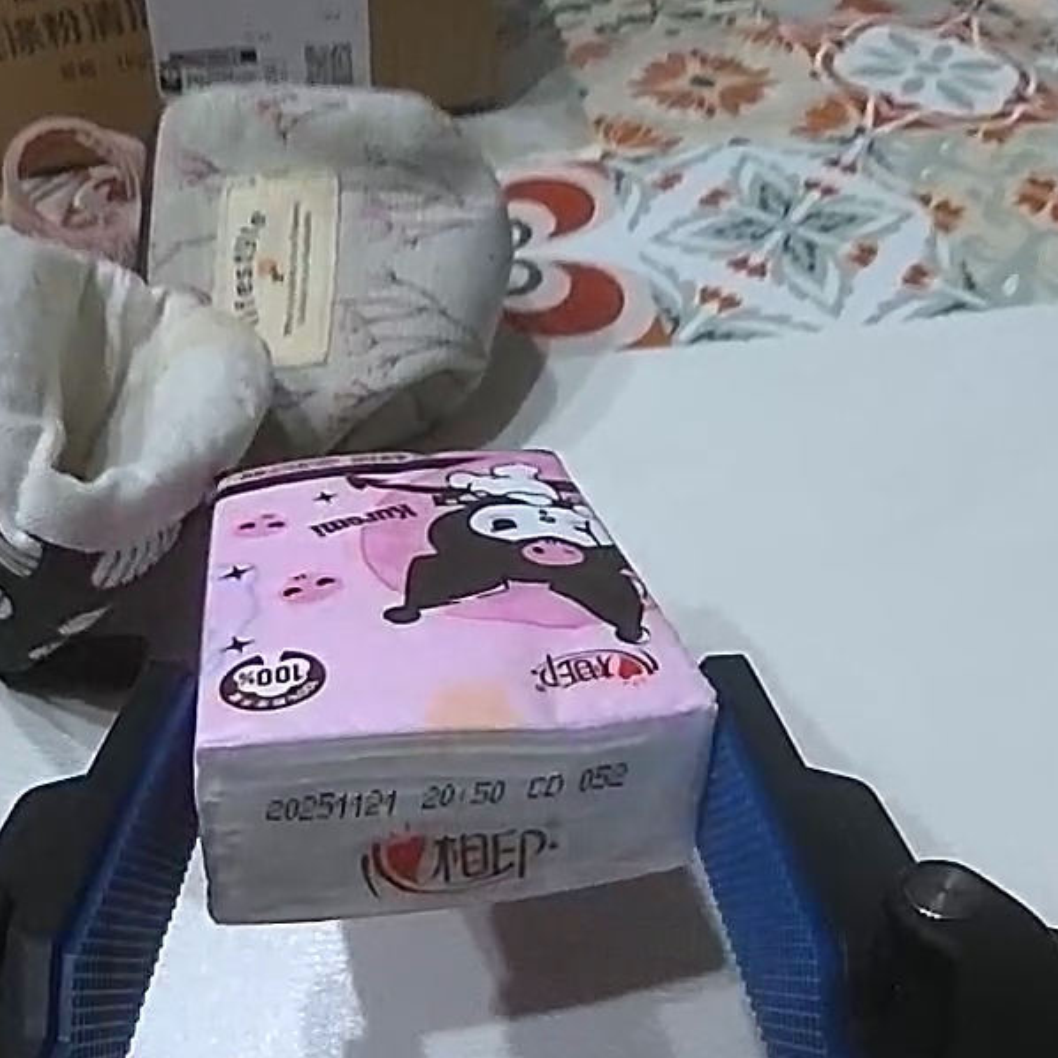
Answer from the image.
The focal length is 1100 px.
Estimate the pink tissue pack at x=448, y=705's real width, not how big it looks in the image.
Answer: 49 mm
